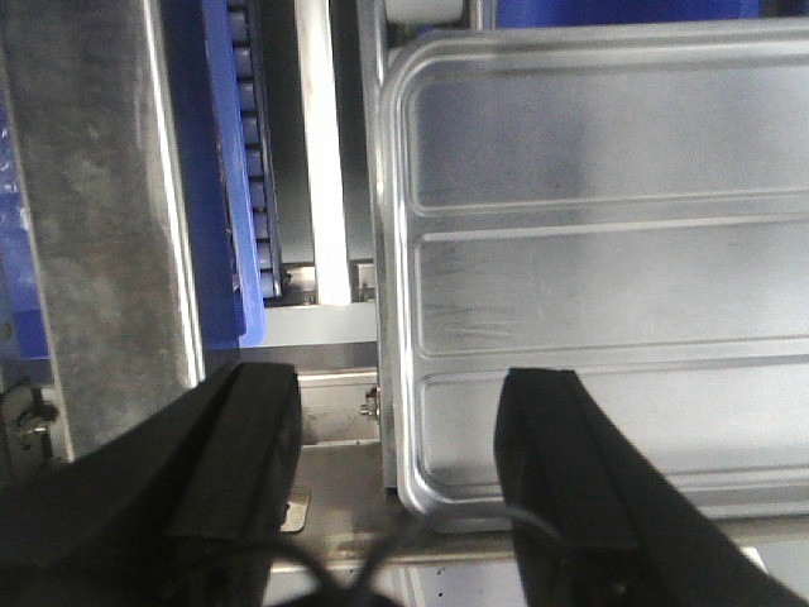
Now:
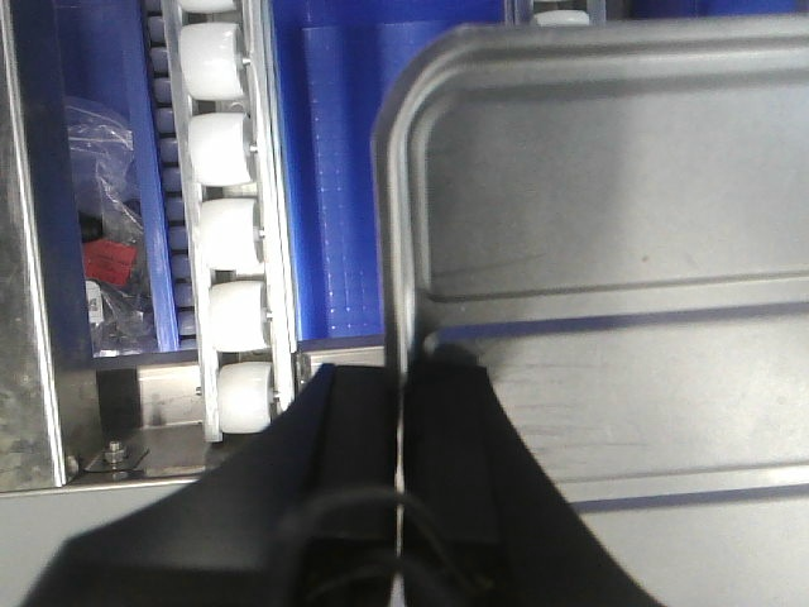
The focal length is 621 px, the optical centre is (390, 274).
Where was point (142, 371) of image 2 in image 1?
[299, 372]
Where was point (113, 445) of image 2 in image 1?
hidden
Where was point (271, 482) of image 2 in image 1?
on the gripper
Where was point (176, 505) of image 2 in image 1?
on the gripper
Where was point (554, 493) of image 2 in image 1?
on the gripper
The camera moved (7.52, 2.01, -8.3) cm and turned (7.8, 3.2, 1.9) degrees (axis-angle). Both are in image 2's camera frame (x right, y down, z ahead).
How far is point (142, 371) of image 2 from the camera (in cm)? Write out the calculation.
Same point in image 1: (299, 372)
Lens distortion: small
Corrected for the turn = (299, 372) rotated by (-7.8, -3.2, -1.9) degrees = (265, 466)
Parallax in x = 265 − 142 = 123 px
Pixels from centre = 265 − 390 = -125 px
Depth = (focal length × move right − pixels from centre × move ahead) ÷ parallax = (621 × 7.52 − (-125) × (-8.3)) ÷ 123 = (4669.92 − 1037.5) ÷ 123 = 3632.42 ÷ 123 = 29.5 cm
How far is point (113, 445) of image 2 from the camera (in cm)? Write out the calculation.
Same point in image 1: hidden, so can't triangulate
Estimated depth ≈ 27.5 cm
